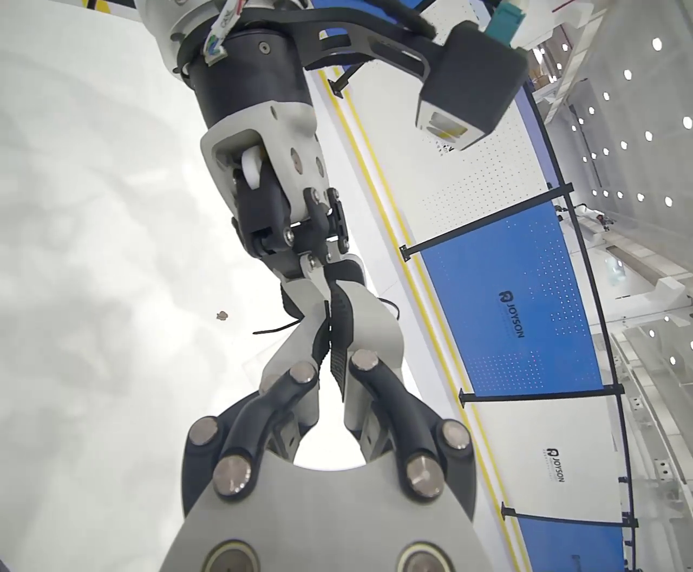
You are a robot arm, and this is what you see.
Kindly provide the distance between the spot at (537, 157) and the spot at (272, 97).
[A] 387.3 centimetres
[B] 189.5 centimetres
[B]
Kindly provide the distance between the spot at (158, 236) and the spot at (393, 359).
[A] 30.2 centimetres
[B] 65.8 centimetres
[A]
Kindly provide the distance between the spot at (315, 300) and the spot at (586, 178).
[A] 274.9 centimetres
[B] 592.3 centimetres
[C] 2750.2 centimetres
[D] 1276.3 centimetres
[B]
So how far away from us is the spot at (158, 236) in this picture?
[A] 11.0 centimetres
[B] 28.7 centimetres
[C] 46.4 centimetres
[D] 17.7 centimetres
[B]
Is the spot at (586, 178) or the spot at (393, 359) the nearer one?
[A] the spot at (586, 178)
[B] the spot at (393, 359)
[B]
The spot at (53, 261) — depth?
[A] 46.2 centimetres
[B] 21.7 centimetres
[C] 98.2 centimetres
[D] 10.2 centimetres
[B]
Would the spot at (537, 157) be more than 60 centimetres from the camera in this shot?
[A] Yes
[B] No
[A]
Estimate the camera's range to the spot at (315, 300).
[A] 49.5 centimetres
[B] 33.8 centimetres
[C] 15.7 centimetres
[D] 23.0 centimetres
[C]
